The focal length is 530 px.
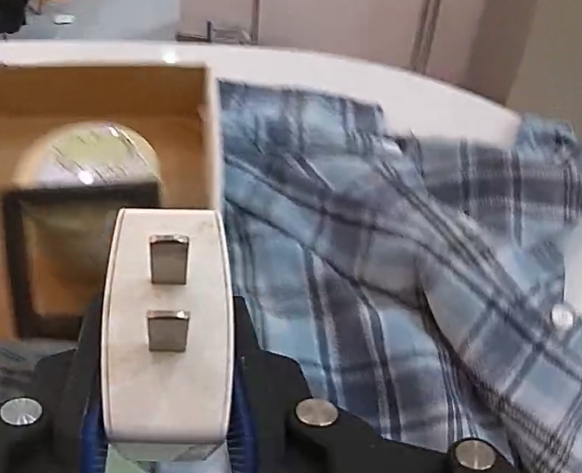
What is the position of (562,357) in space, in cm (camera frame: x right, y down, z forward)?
(12.8, 5.7, 22.0)

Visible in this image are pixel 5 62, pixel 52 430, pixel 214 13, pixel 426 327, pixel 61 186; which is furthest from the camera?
pixel 214 13

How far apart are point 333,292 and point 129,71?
6.95 inches

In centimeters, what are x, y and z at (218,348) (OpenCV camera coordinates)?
(-1.2, 2.0, 9.1)

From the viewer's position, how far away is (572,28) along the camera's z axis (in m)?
0.93

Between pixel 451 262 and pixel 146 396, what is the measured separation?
186mm

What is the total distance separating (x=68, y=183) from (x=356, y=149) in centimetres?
17.2

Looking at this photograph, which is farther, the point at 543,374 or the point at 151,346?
the point at 543,374

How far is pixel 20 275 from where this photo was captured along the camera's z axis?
0.21 m

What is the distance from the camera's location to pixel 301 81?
0.38m

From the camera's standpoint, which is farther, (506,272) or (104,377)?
(506,272)

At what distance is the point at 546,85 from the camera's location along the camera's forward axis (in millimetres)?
1044

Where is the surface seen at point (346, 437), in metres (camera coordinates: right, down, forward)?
(0.010, 0.031, 0.079)

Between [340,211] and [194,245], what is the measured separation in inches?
6.98

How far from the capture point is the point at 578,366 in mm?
218

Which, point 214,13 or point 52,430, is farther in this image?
point 214,13

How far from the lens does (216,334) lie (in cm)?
9.3

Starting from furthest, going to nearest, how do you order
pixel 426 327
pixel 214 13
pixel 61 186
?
pixel 214 13, pixel 426 327, pixel 61 186

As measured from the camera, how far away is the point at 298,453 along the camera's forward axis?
0.258 feet

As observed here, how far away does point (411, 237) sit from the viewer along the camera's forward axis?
0.25 meters

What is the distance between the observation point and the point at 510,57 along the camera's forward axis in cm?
110.5

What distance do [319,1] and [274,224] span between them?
4.469 ft

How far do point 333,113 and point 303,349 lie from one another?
17.4 cm
